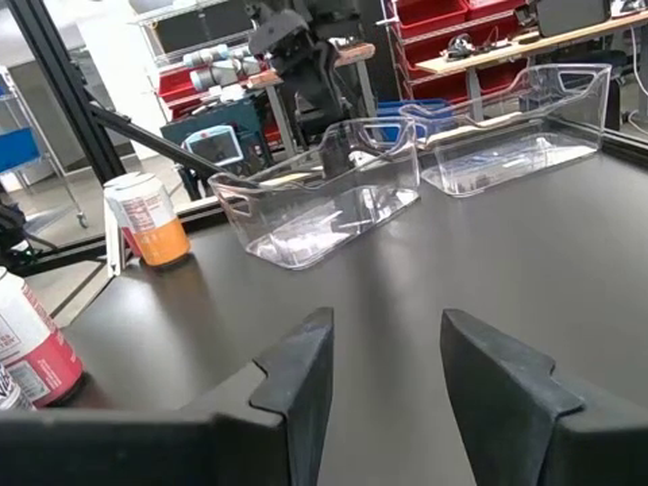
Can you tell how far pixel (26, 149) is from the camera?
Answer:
~139.0 in
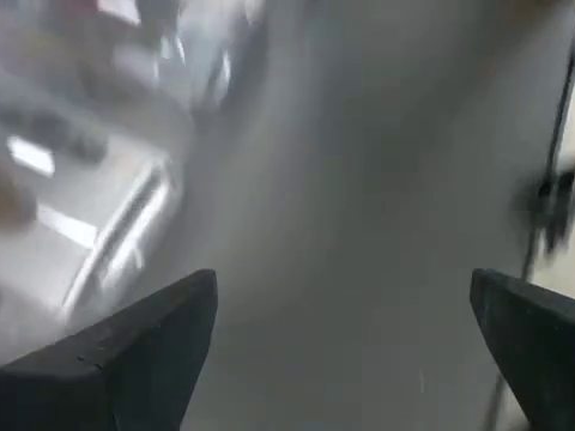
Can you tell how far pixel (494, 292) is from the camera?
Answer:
~3.7 in
